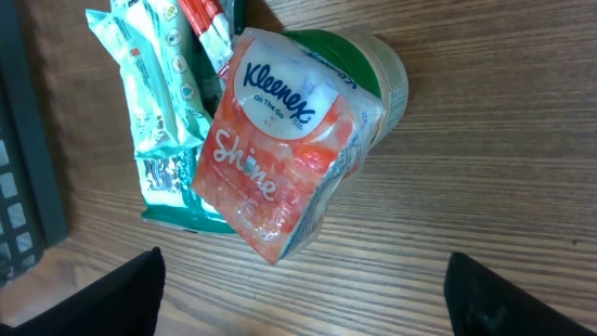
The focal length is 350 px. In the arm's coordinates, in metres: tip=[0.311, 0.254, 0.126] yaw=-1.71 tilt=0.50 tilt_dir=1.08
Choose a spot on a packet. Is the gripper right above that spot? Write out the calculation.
Packet: pixel (297, 118)
Spot straight below the gripper: (407, 145)
Offset right in the picture: about -0.014 m
Offset up in the picture: about 0.036 m
Picture right, in the arm's axes = (cos(yaw), sin(yaw)) = (cos(-1.71), sin(-1.71)) = (-0.139, -0.990)
Picture up, in the arm's axes = (-sin(yaw), cos(yaw)) = (0.990, -0.139)
Move = offset right * picture right + offset up * picture up = -0.014 * (-0.139, -0.990) + 0.036 * (0.990, -0.139) = (0.038, 0.009) m
Goal = tip + move = (0.311, 0.254) + (0.038, 0.009) = (0.349, 0.263) m
Length of the move = sqrt(0.038^2 + 0.009^2) = 0.039 m
Lined up (within 0.02 m)? 0.039 >= 0.02, so no
